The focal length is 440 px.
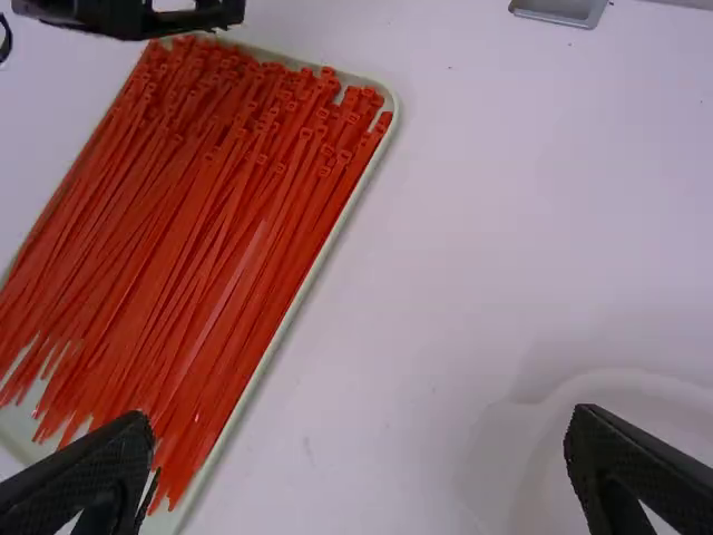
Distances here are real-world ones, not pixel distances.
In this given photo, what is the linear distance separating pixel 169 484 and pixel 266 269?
0.157 m

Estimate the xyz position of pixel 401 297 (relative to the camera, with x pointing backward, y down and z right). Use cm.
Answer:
(-29.0, 1.6, 2.9)

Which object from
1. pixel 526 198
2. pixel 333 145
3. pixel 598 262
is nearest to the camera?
pixel 598 262

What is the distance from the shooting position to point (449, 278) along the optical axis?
28.5 cm

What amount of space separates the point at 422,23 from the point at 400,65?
1.63 inches

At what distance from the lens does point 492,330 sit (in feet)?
0.884

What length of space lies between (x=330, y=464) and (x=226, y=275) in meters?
0.148

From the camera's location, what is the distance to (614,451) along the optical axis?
0.078m

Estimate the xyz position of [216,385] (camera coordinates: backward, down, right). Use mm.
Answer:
(-297, 77, -96)

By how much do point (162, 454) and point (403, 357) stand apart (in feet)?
0.581

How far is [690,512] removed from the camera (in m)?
0.061

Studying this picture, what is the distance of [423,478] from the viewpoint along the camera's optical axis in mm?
256

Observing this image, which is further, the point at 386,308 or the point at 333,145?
the point at 333,145

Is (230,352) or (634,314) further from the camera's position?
(230,352)

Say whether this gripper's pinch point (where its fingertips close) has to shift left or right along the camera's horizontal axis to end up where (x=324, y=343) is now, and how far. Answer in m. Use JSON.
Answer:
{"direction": "left", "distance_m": 0.023}

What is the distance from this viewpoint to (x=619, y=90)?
29.1cm

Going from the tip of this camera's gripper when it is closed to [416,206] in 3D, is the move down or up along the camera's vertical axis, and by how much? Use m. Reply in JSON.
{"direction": "up", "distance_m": 0.081}

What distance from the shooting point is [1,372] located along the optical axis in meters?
0.354

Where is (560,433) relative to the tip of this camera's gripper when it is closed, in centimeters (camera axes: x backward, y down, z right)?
(-11.9, 4.4, 9.9)

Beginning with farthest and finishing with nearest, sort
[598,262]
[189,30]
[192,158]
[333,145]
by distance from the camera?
[192,158]
[333,145]
[598,262]
[189,30]

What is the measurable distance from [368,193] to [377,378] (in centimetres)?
13.1

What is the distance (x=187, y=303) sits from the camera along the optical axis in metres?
0.321

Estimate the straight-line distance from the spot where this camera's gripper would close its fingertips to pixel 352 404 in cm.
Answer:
19.1

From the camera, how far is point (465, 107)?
31.7cm

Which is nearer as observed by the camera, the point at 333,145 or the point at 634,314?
the point at 634,314

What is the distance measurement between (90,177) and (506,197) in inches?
13.71

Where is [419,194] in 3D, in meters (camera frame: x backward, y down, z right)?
(-0.307, -0.055, 0.043)
